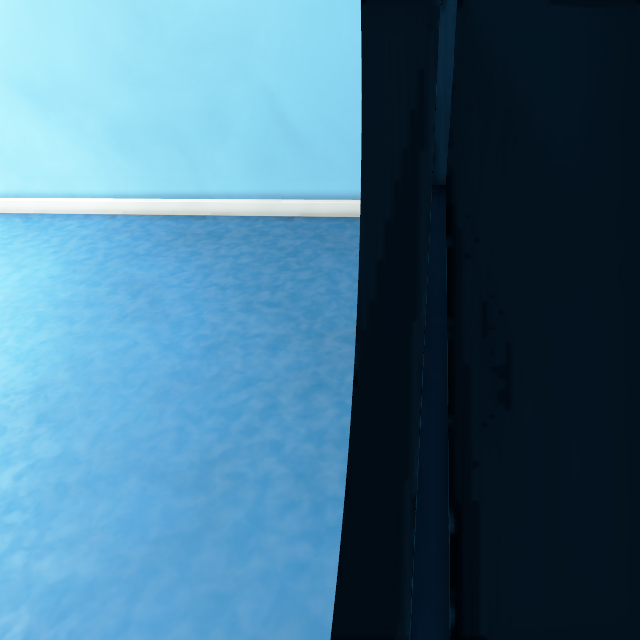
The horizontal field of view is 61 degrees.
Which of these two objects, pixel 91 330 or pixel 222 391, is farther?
pixel 91 330

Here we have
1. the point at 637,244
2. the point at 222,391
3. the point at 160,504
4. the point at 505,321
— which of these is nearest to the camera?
the point at 637,244

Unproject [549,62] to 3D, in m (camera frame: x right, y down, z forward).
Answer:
(0.121, -0.136, 0.288)

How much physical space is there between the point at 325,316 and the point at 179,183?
106.4 centimetres

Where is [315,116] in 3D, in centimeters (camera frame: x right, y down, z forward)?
(-1.6, -74.0, 198.9)

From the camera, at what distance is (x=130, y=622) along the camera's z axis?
0.847 m

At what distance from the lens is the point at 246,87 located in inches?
77.88

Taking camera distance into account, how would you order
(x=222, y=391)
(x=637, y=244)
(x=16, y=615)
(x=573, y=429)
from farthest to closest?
(x=222, y=391)
(x=16, y=615)
(x=573, y=429)
(x=637, y=244)

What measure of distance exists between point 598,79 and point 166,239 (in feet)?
6.551

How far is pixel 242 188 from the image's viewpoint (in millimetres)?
2198

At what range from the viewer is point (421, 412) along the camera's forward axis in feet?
3.915

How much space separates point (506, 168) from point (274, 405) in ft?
2.959

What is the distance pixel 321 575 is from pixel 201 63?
176.4cm

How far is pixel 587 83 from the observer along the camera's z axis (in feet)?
0.701

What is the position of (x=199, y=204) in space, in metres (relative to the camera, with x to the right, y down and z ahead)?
(-0.488, -0.468, 2.217)

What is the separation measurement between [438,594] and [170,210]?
6.040ft

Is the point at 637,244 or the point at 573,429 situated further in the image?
the point at 573,429

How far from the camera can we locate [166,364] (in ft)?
4.599

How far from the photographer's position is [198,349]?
144.8cm

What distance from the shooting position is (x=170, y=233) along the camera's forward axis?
210.9 cm

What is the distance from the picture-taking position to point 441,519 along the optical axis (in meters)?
0.965

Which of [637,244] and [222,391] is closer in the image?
[637,244]

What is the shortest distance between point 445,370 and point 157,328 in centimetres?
80.2
